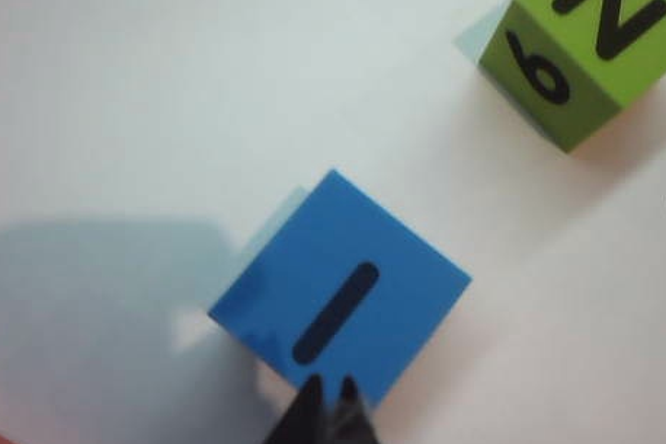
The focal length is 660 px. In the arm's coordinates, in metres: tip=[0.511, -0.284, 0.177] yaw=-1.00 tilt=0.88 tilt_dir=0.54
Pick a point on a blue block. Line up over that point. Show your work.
Blue block: pixel (340, 309)
Spot straight below the gripper: (348, 399)
Error right in the picture: about -0.001 m
Error up in the picture: about 0.022 m
Picture right, in the arm's axes = (cos(yaw), sin(yaw)) = (cos(-1.00), sin(-1.00)) = (0.540, -0.841)
Picture up, in the arm's axes = (-sin(yaw), cos(yaw)) = (0.841, 0.540)
Move = error right * picture right + error up * picture up = -0.001 * (0.540, -0.841) + 0.022 * (0.841, 0.540) = (0.018, 0.013) m
Target = tip + move = (0.511, -0.284) + (0.018, 0.013) = (0.529, -0.271) m
Distance to move = sqrt(0.018^2 + 0.013^2) = 0.022 m
Lined up before moving (within 0.02 m)? 0.022 >= 0.02, so no
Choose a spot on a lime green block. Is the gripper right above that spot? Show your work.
Lime green block: pixel (599, 28)
Spot straight below the gripper: (348, 399)
Error right in the picture: about 0.074 m
Error up in the picture: about 0.108 m
Picture right, in the arm's axes = (cos(yaw), sin(yaw)) = (cos(-1.00), sin(-1.00)) = (0.540, -0.841)
Picture up, in the arm's axes = (-sin(yaw), cos(yaw)) = (0.841, 0.540)
Move = error right * picture right + error up * picture up = 0.074 * (0.540, -0.841) + 0.108 * (0.841, 0.540) = (0.131, -0.004) m
Target = tip + move = (0.511, -0.284) + (0.131, -0.004) = (0.642, -0.288) m
Distance to move = sqrt(0.131^2 + (-0.004)^2) = 0.131 m
Lined up (within 0.02 m)? 0.131 >= 0.02, so no
